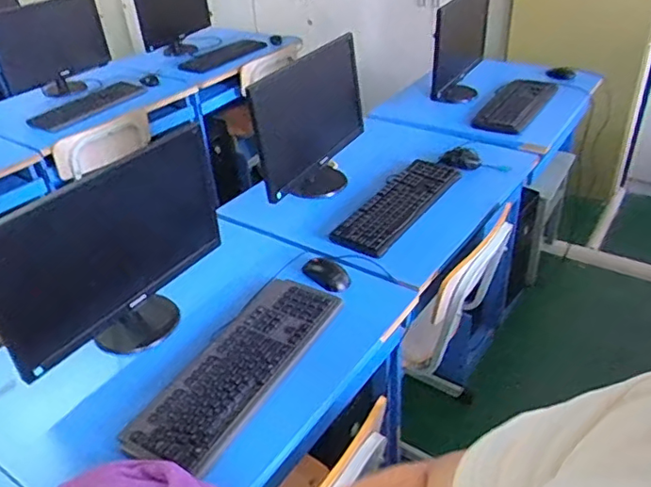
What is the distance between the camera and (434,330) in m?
1.38

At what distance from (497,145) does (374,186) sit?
1.360 feet

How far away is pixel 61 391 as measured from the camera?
1.01 meters

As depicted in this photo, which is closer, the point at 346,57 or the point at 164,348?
the point at 164,348

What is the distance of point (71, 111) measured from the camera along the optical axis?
212.1 cm

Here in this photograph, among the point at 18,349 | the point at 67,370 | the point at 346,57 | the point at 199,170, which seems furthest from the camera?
the point at 346,57

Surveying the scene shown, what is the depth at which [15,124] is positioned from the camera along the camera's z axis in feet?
6.96

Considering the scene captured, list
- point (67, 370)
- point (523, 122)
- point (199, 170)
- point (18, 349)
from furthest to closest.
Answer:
point (523, 122) → point (199, 170) → point (67, 370) → point (18, 349)

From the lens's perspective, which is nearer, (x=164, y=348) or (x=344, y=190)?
(x=164, y=348)

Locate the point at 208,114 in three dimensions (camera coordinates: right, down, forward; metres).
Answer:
(-0.524, -0.579, 2.589)

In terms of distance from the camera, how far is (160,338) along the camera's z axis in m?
1.12

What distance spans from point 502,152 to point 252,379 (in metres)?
1.07

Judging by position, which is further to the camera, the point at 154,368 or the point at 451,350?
the point at 451,350

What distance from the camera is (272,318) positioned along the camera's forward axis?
109.4cm

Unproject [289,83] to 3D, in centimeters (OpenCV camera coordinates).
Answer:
(-9.3, -41.6, 149.8)

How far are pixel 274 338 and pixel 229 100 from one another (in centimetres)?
170.3

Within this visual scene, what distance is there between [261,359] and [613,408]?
2.584ft

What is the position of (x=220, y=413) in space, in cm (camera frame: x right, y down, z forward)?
(-16.7, 27.3, 92.1)

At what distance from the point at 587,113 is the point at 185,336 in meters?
1.84

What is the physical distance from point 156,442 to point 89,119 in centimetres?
158.2

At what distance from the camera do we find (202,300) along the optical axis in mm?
1196

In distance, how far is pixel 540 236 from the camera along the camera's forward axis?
2398 millimetres

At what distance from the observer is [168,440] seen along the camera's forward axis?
0.88 metres
